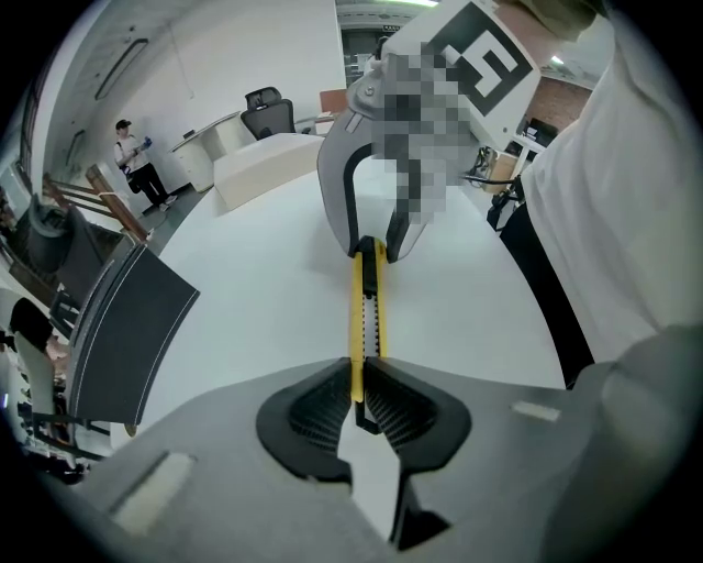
> Given the knife seen at column 367, row 312 and point column 333, row 285, return the one closer to the camera. Tell me briefly.
the knife seen at column 367, row 312
> closer to camera: point column 355, row 213 or point column 350, row 260? Answer in a sentence.
Point column 355, row 213 is nearer the lens.
> Estimate the real-world distance between point column 333, row 285 and the knife seen at column 367, row 312. Answer in a sentence.
My estimate is 44 millimetres.
> Tell me: point column 499, row 301 or point column 230, row 143, which is nearer the camera? Answer in a sentence.
Point column 499, row 301 is closer.
> How much is the distance from point column 230, row 143 to point column 350, row 260? Tell me briefly.
Roughly 2440 millimetres in a straight line.
